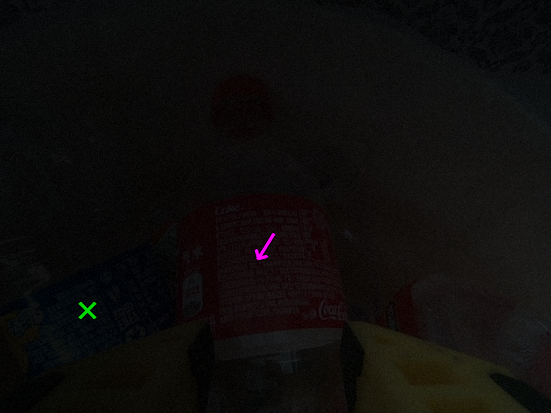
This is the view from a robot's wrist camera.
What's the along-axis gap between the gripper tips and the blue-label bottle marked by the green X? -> 1.5 centimeters
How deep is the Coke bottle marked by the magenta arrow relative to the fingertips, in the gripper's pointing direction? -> 1.8 centimeters
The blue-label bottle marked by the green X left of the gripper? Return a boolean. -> true
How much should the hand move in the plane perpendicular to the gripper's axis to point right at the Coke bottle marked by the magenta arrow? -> left: 0.6 centimeters / up: 1.4 centimeters
